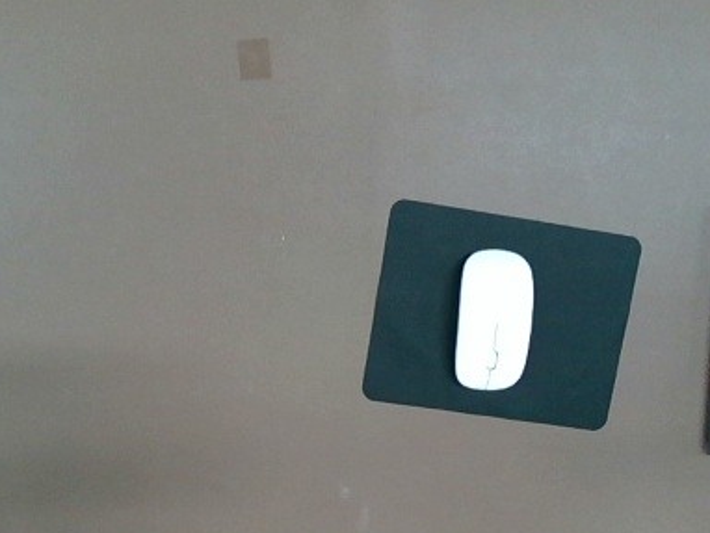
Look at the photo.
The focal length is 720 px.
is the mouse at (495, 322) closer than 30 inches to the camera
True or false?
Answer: True.
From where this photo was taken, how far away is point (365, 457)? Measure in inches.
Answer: 22.9 inches.
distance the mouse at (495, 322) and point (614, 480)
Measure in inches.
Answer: 6.9 inches.
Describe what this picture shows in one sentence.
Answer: A white computer mouse rests on a dark rectangular mouse pad on a plain greyish-brown surface that has a small brown square mark on it.
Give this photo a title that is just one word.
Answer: Mouse
